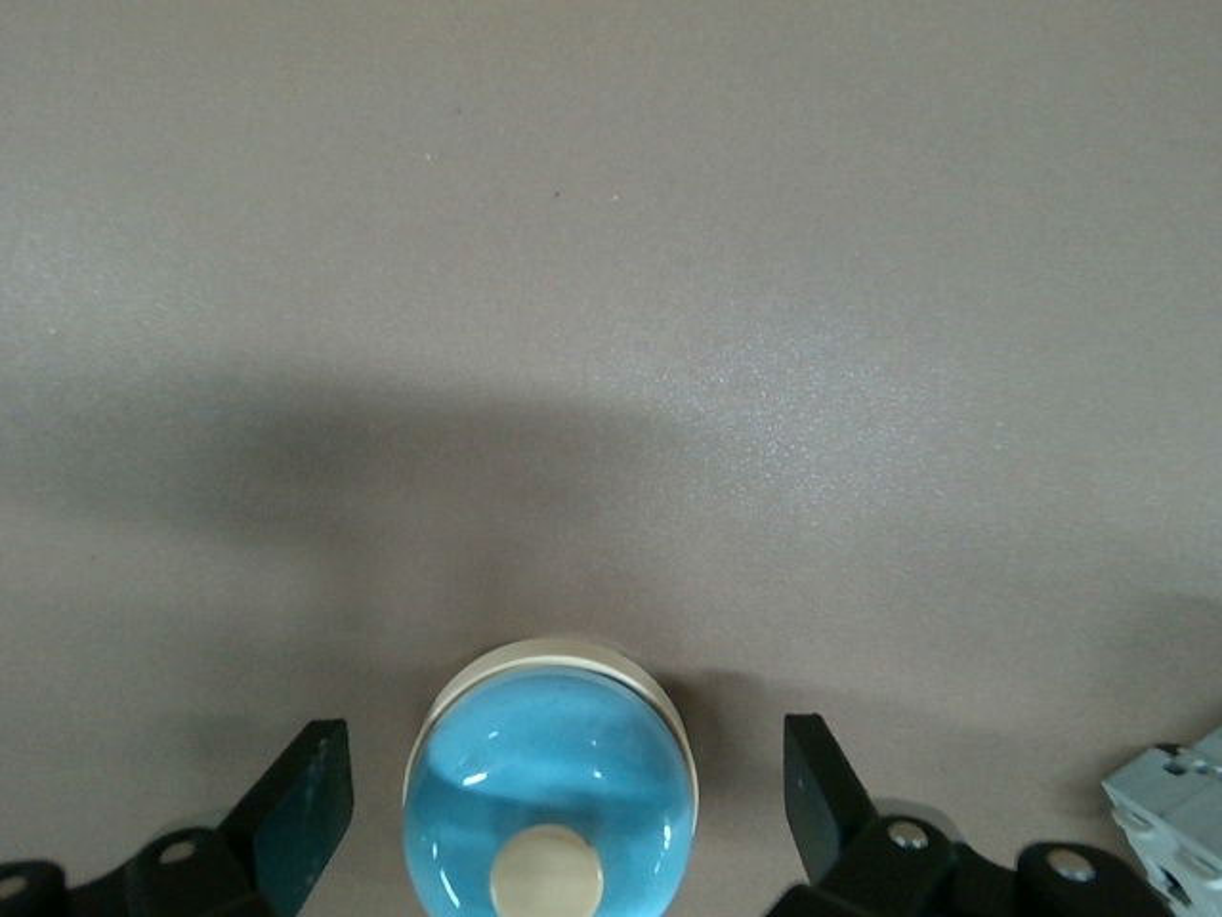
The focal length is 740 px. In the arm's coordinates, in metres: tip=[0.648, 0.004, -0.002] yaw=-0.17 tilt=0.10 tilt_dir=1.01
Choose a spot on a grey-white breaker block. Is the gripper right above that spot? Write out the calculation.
Grey-white breaker block: pixel (1177, 795)
Going straight down, the gripper lands at: (566, 730)
Offset right in the image: about 0.131 m
Offset up in the image: about -0.013 m
Image right, in the arm's axes = (cos(yaw), sin(yaw)) = (cos(-0.17), sin(-0.17)) = (0.986, -0.169)
Image up, in the arm's axes = (-sin(yaw), cos(yaw)) = (0.169, 0.986)
Move = offset right * image right + offset up * image up = 0.131 * (0.986, -0.169) + (-0.013) * (0.169, 0.986) = (0.127, -0.035) m
New position = tip + move = (0.648, 0.004) + (0.127, -0.035) = (0.775, -0.031) m
Distance to move = sqrt(0.127^2 + (-0.035)^2) = 0.132 m
Lined up (within 0.02 m)? 0.132 >= 0.02, so no
